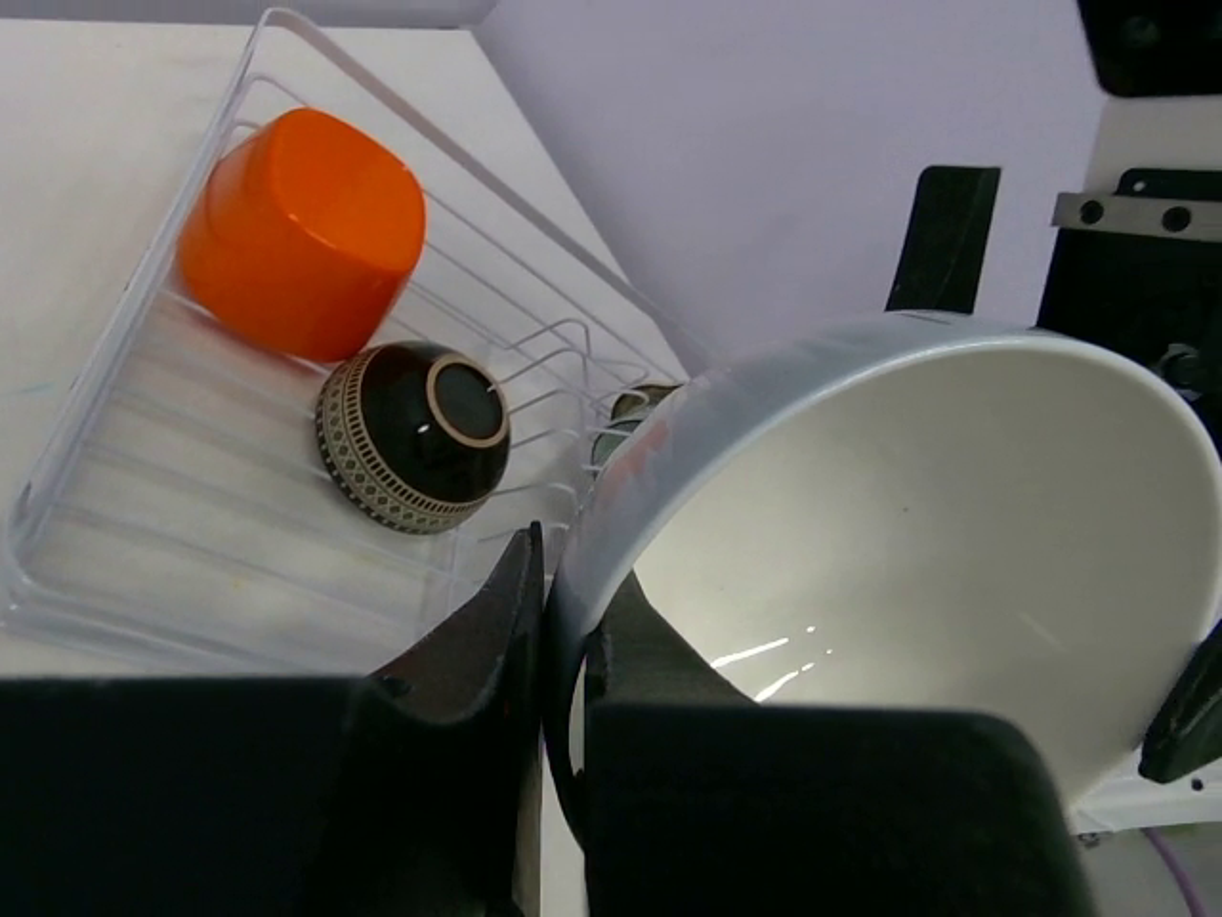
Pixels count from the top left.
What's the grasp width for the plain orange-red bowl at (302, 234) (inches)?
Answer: 4.0 in.
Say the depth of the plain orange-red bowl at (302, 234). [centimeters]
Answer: 34.0 cm.
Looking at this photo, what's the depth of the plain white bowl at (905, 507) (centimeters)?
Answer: 16.4 cm.
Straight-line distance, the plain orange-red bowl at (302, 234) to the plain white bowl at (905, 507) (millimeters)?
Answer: 294 mm.
